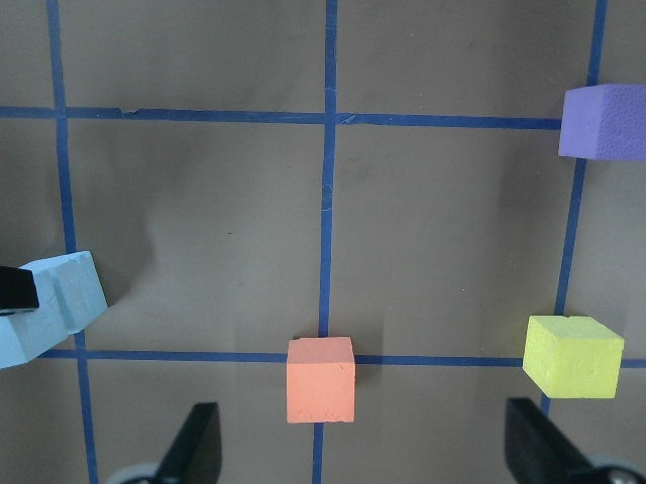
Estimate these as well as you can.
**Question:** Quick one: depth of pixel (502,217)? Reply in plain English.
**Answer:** 17.7 inches, roughly.

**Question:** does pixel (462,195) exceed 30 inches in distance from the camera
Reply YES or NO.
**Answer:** NO

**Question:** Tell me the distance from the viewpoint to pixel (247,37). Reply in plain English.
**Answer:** Around 16.2 inches.

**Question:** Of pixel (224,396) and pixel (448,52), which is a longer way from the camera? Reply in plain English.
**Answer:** Pixel (224,396), by depth.

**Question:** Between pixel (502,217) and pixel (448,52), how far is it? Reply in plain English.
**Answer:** Somewhere around 6.3 inches.

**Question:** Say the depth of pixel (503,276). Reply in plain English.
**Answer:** Depth: 18.2 inches.

